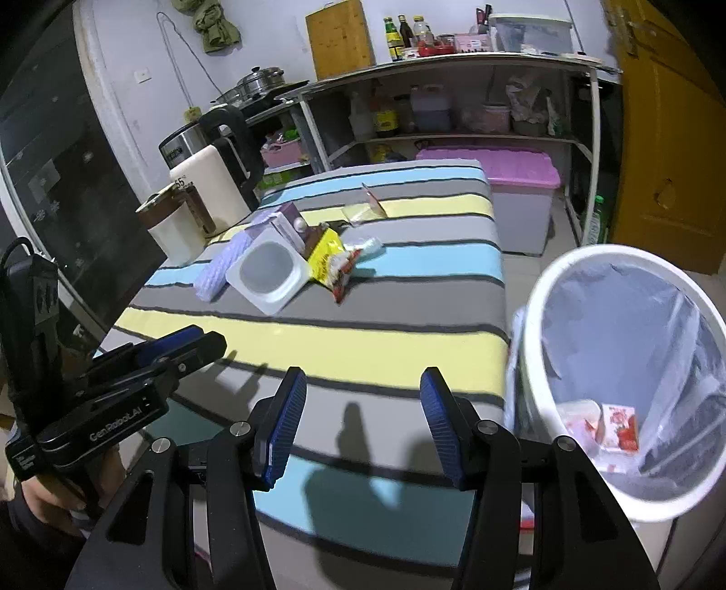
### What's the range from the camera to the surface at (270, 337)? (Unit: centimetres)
23 centimetres

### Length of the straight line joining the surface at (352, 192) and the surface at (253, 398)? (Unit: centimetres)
32 centimetres

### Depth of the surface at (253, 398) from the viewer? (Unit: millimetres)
193 millimetres

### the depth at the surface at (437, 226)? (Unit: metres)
0.28 metres

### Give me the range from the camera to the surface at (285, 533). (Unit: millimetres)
116 millimetres

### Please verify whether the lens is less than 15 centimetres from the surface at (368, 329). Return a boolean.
false

